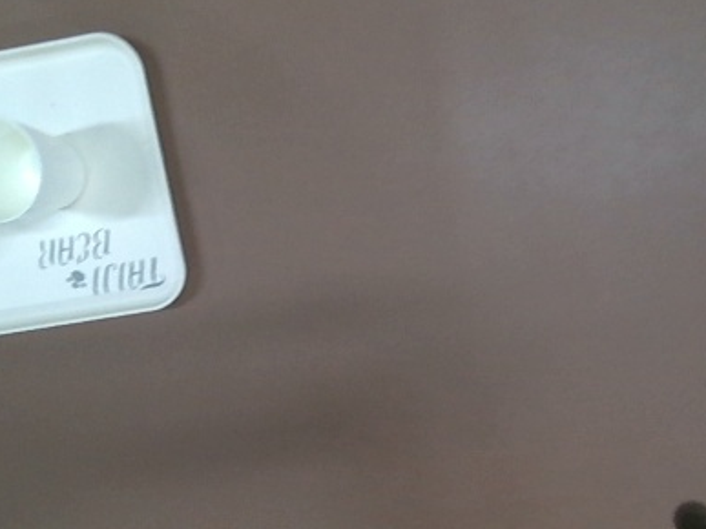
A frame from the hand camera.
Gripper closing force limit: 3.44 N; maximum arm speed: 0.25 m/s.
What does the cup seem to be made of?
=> Paper or plastic
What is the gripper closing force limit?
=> 3.44 N
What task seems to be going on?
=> Possibly handling a cup on a tray
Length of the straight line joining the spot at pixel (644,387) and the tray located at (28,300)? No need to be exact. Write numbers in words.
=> fifty-two centimetres
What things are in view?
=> White tray with lettering, white cup, brown surface, dark object at the corner
